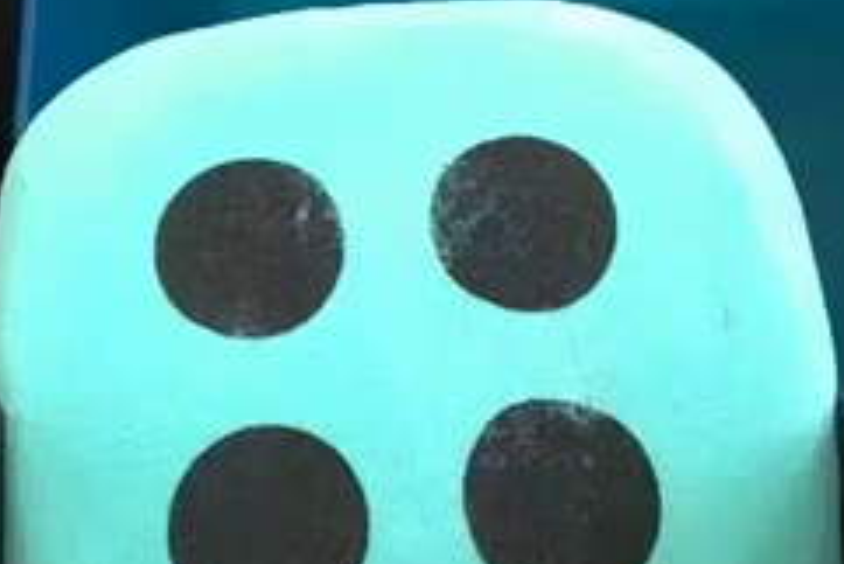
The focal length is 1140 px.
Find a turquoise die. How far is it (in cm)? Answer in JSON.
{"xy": [418, 460], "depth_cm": 9.9}
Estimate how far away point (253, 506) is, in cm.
10.0
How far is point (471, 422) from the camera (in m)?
0.100
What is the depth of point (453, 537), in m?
0.098
